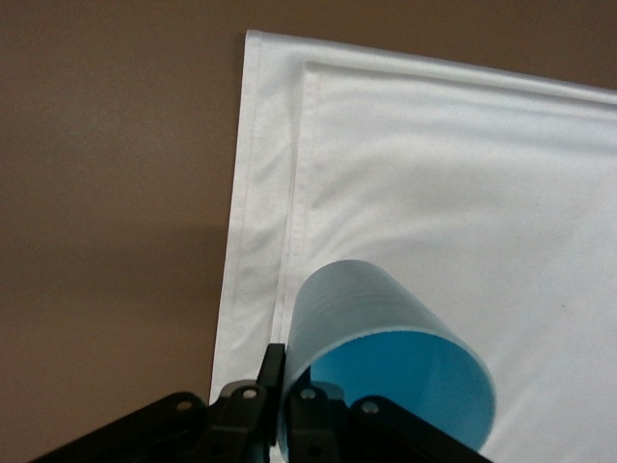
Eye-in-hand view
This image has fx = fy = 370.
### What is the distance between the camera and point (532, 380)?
The depth is 327 millimeters.

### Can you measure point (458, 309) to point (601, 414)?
Around 182 millimeters.

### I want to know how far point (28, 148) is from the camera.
Its depth is about 253 millimeters.

